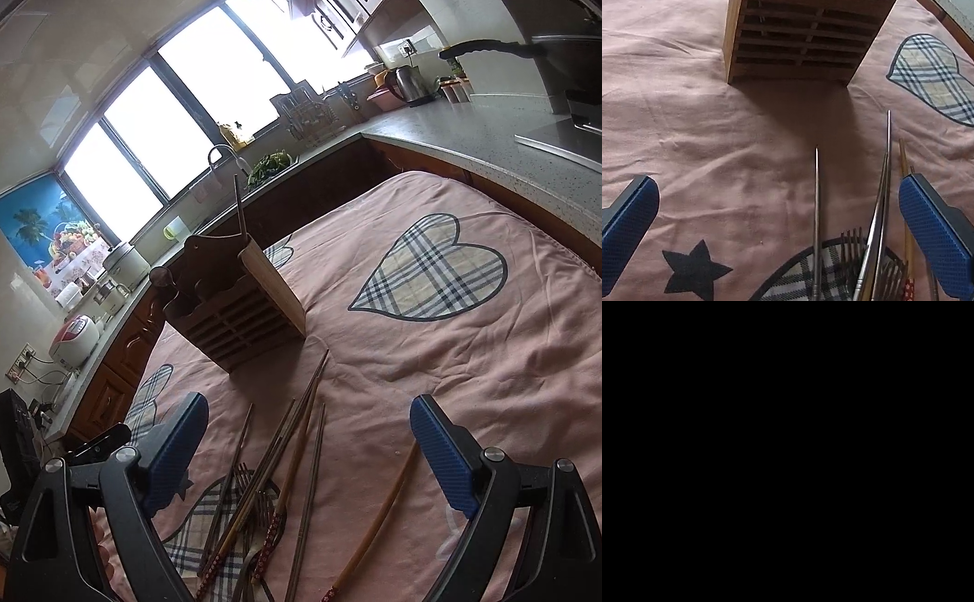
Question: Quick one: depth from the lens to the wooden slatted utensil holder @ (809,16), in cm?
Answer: 24.1 centimeters.

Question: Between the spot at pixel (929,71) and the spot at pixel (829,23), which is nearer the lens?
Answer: The spot at pixel (829,23).

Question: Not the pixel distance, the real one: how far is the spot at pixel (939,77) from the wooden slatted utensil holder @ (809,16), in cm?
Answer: 26.6 centimeters.

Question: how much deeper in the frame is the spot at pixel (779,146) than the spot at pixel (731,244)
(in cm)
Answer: 6.0 centimeters.

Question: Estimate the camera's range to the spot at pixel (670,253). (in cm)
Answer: 18.3 centimeters.

